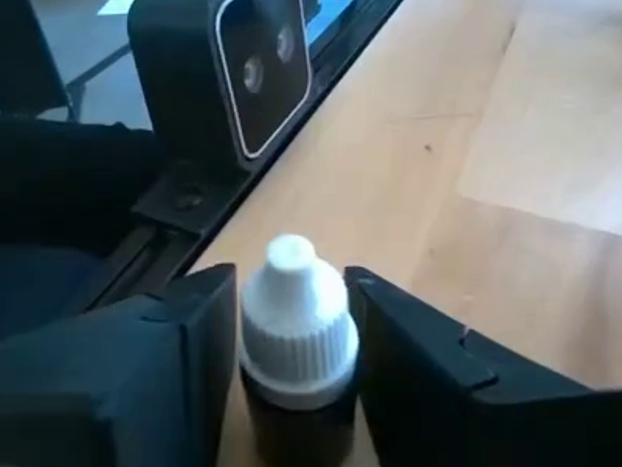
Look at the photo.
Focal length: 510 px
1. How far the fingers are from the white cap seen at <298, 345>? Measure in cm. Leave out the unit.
4.4
